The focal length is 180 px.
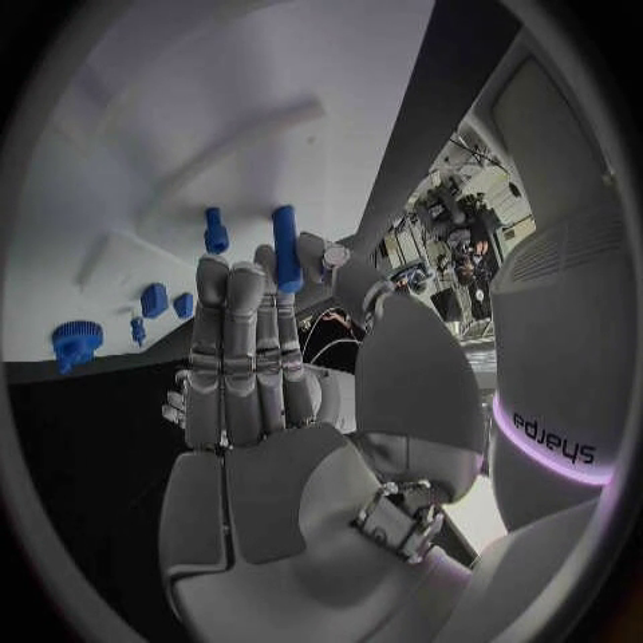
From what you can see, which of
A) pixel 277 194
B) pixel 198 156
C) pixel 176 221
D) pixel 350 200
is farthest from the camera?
pixel 350 200

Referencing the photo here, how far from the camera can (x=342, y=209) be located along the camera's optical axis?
0.517 feet

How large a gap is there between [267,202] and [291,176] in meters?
0.02

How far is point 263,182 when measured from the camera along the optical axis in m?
0.09

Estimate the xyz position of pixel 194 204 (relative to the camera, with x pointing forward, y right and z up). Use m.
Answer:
(0.077, -0.068, 0.051)

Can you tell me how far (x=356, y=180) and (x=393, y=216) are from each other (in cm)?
11.7

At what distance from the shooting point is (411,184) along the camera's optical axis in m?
0.15

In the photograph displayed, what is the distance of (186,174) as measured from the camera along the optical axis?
2.39 inches

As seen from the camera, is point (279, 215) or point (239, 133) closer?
point (239, 133)

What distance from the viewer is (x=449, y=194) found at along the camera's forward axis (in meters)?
1.47

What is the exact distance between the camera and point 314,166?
96 mm

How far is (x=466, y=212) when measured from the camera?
1465 millimetres

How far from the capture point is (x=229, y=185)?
0.262ft

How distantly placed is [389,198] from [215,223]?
173 millimetres

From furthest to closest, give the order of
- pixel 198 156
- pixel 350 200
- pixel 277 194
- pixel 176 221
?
pixel 350 200, pixel 277 194, pixel 176 221, pixel 198 156

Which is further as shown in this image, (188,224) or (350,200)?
(350,200)

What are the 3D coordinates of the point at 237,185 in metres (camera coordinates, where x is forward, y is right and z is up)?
(0.082, -0.044, 0.059)

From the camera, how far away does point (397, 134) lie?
9.1 cm

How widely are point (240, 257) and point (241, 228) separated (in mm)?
37

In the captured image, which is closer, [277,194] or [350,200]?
[277,194]

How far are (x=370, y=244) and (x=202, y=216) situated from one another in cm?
26.0

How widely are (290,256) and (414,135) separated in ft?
0.39

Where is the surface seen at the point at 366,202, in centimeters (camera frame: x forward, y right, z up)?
(16.2, 4.9, 9.4)
